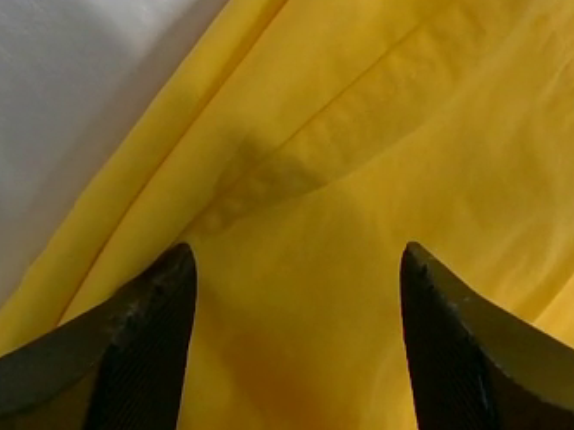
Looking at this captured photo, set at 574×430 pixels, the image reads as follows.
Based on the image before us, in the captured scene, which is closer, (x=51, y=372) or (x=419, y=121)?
(x=51, y=372)

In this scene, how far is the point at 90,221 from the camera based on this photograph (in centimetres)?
12.7

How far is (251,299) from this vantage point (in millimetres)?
163

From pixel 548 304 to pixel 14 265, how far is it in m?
0.215

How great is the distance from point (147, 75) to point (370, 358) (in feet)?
0.353

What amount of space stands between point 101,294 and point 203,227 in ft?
0.089

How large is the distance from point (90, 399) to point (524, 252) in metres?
0.199

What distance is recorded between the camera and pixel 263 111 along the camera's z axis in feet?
0.464

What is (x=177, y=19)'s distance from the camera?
0.124m

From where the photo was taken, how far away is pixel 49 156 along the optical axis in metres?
0.118

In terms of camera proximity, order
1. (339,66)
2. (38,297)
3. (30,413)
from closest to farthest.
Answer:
(30,413)
(38,297)
(339,66)

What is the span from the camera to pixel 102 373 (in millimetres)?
84

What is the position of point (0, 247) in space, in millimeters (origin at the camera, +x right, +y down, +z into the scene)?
(-51, 6, 119)

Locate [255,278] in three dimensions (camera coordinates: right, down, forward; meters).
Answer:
(-0.008, 0.015, 0.161)

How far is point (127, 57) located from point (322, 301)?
0.276 ft

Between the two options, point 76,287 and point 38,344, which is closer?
point 38,344

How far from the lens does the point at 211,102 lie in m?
0.134

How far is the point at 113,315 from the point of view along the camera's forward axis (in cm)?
10.2

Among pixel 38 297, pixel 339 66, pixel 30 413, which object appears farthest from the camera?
pixel 339 66

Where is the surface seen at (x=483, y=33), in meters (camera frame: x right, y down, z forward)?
(0.052, -0.048, 0.175)

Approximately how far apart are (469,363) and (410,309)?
0.045 m

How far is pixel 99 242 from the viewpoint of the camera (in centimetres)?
13.0

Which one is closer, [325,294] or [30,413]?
[30,413]
